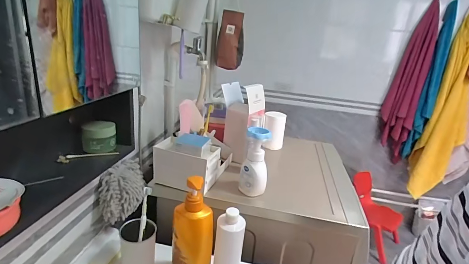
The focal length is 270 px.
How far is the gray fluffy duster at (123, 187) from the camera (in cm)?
70.7
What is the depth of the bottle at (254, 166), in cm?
74.0
